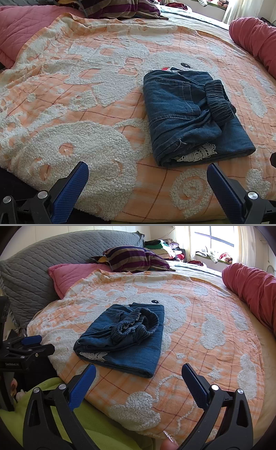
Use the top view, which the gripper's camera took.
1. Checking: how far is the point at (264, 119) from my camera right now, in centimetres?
28.4 cm.
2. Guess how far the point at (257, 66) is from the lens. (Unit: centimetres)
55.2 cm.
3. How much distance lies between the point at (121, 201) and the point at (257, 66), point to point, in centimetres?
83.8 cm.
